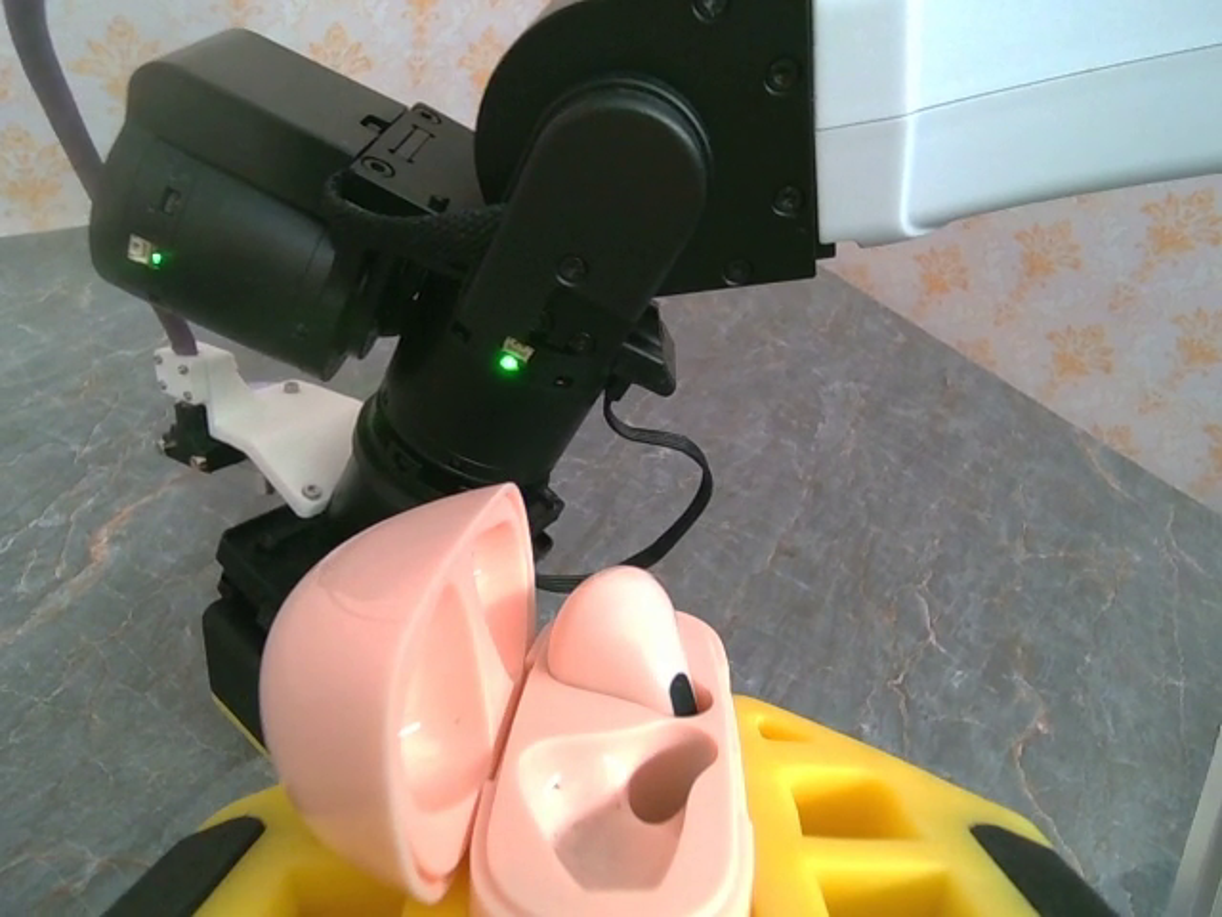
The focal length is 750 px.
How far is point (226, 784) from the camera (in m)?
0.278
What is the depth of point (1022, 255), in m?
0.670
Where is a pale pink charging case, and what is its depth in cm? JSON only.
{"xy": [426, 746], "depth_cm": 5.5}
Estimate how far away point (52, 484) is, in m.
0.354
